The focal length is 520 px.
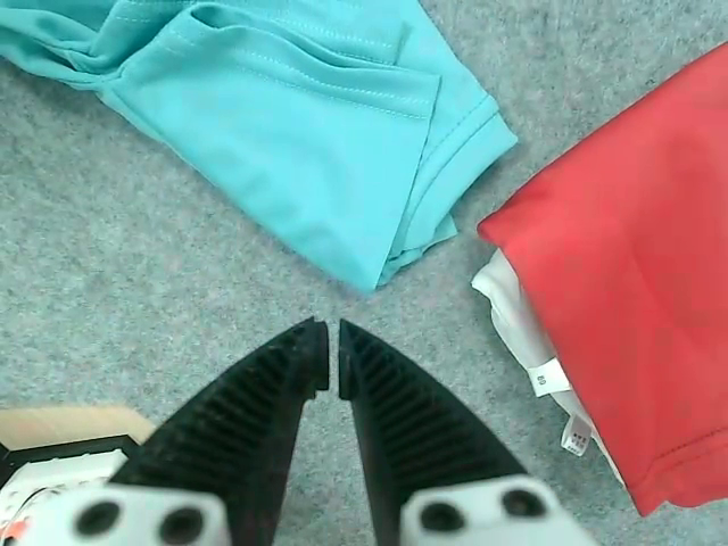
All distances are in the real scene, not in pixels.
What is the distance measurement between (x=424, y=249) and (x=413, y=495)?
17.1 centimetres

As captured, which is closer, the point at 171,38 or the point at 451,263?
the point at 171,38

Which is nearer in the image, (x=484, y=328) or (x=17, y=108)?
(x=17, y=108)

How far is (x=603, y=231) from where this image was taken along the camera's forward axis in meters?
0.22

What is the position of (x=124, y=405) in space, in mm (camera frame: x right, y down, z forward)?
(-115, 69, 257)

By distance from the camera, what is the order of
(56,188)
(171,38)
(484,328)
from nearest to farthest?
(171,38)
(56,188)
(484,328)

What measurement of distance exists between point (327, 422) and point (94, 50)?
7.81 inches

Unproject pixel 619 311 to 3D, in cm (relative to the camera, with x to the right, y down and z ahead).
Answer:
(11.2, 1.9, 22.2)

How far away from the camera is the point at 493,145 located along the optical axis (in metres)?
0.22

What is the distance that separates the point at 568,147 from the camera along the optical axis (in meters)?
0.24

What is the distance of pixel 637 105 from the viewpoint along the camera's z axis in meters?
0.23

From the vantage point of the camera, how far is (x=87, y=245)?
0.766ft

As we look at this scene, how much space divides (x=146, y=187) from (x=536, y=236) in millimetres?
170

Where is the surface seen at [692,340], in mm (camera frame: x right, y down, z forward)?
(149, 33, 231)

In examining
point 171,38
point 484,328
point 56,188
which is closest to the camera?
point 171,38

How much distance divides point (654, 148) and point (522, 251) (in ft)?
0.24

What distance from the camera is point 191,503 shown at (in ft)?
0.24

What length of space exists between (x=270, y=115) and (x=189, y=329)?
10.8cm

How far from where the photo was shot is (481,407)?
0.913ft

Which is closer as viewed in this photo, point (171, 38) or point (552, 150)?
point (171, 38)

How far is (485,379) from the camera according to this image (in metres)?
0.27

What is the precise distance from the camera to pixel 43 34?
19.5 cm

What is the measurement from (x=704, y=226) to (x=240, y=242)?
20.7 centimetres
